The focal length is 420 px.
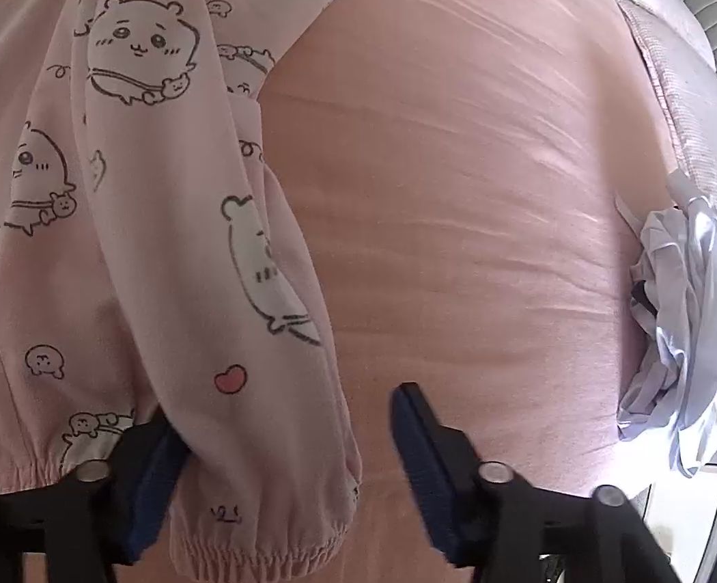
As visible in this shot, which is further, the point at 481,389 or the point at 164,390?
the point at 481,389

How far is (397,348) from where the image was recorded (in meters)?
0.161

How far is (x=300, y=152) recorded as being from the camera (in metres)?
0.152

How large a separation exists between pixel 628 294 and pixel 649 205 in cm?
11.1

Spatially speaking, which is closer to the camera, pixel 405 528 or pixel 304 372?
pixel 304 372

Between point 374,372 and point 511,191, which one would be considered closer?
point 374,372

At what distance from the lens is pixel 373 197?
16.4cm

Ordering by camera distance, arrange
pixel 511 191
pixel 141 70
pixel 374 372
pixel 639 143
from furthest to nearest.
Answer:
pixel 639 143
pixel 511 191
pixel 374 372
pixel 141 70

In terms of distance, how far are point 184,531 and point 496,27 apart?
309 millimetres

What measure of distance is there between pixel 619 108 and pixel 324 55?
0.306m

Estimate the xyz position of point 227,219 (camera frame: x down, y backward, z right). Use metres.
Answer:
(-0.017, -0.095, -0.030)

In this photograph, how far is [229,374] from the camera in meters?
0.093

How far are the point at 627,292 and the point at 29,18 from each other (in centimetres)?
36.6

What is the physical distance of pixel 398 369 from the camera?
160 millimetres

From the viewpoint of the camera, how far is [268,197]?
13.0cm

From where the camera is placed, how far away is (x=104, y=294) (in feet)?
0.330

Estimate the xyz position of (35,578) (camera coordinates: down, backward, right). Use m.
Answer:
(0.100, -0.086, -0.102)

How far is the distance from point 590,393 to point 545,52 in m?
0.236

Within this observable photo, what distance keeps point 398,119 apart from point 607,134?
22.2 cm

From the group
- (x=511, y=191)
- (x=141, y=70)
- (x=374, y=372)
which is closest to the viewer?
(x=141, y=70)

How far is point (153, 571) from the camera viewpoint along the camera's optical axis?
10.9 centimetres

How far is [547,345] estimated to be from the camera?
206 millimetres

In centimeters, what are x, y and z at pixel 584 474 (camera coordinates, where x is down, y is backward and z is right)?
(11.1, -21.8, 14.4)
